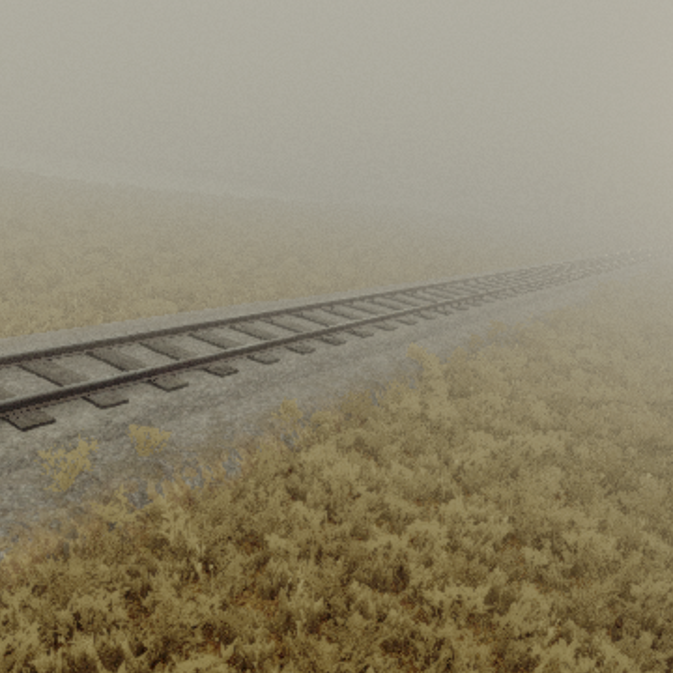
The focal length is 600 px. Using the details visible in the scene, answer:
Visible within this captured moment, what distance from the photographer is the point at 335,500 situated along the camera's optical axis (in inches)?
295

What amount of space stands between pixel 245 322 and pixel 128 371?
12.6 ft

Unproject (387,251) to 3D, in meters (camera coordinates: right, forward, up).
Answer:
(2.69, 30.69, 4.19)

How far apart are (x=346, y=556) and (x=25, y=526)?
327cm

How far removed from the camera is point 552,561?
6.89 metres

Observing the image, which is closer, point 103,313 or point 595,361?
point 103,313

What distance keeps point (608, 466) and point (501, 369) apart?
5427mm

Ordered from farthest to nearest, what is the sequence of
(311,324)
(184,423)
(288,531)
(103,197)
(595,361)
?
(103,197) → (595,361) → (311,324) → (184,423) → (288,531)

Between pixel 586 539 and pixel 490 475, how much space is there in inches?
76.9

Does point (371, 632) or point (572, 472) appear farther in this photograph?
point (572, 472)

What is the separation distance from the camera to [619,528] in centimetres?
717

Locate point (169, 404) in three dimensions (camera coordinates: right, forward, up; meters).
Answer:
(-2.41, 8.80, -1.03)

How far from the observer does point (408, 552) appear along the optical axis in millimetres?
6567

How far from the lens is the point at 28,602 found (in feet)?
16.7

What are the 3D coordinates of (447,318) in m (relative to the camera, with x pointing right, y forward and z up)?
(3.12, 16.52, 0.44)

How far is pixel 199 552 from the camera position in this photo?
576 centimetres

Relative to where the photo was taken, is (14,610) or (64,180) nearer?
(14,610)

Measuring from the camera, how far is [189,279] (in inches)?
672

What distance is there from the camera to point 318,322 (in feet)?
46.2

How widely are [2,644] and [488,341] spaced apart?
43.3 ft

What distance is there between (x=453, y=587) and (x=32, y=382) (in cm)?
668

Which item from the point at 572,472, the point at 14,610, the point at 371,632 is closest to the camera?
the point at 14,610
